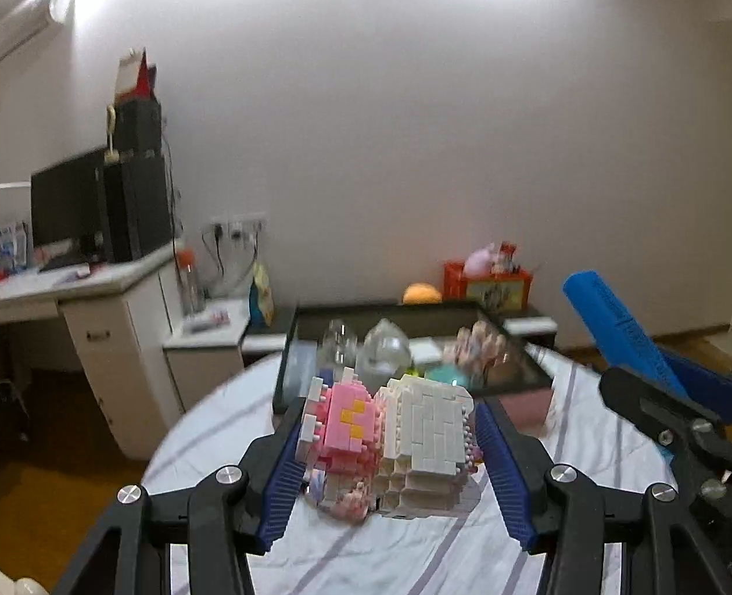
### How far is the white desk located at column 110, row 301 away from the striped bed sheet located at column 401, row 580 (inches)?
42.2 inches

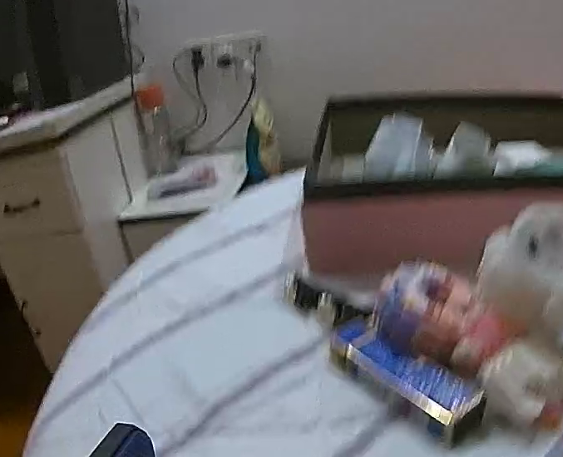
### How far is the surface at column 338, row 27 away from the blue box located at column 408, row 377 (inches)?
51.0 inches

